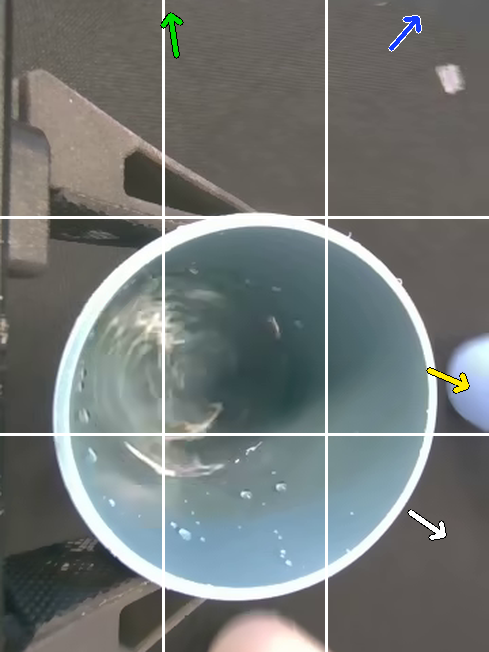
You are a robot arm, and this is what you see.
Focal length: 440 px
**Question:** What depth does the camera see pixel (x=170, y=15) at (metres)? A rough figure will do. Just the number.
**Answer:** 0.22

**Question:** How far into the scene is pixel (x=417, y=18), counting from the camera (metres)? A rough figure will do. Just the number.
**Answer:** 0.28

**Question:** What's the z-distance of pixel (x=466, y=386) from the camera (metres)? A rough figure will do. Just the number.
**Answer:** 0.26

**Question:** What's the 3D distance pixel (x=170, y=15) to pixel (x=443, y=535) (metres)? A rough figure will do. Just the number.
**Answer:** 0.34

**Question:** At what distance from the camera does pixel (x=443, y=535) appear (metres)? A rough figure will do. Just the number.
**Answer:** 0.28

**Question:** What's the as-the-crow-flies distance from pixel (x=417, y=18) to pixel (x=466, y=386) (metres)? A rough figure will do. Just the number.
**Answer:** 0.23

